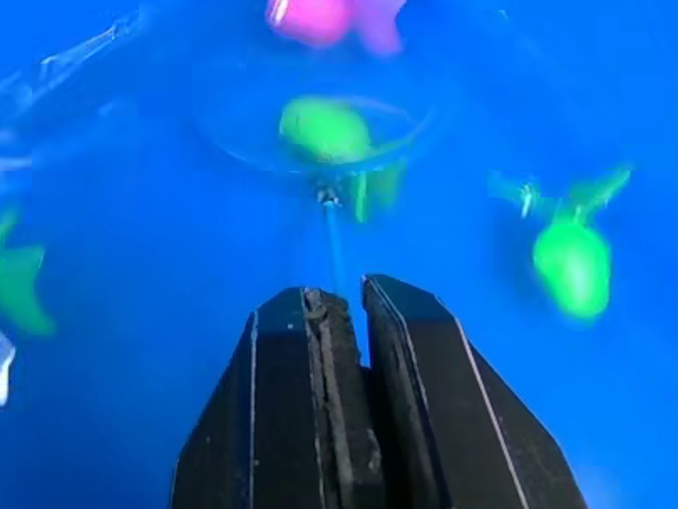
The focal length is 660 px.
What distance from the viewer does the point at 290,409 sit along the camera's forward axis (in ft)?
0.211

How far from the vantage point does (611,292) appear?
6.18 inches

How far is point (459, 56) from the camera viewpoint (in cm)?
17.9

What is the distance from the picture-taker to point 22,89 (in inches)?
6.45

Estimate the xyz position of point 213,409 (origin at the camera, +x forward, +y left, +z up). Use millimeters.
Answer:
(68, 13, -16)

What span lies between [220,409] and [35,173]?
0.380 ft

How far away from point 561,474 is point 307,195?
10.8 centimetres

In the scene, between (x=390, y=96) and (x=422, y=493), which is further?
(x=390, y=96)

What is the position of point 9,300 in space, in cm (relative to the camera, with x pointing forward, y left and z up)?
(14.2, 7.4, -1.0)

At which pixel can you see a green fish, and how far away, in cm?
(323,126), 16.6 cm

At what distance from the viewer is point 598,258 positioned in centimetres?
15.3

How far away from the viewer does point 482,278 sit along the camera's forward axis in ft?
0.508

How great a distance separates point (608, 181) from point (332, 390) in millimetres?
119

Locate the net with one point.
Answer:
[243,116]

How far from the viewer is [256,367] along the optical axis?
0.232ft

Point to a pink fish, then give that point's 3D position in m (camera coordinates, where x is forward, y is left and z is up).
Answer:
(335,10), at (0.179, 0.001, 0.067)

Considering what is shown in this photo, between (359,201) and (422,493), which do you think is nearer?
(422,493)

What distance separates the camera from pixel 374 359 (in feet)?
0.259

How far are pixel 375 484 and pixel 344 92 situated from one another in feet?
0.427
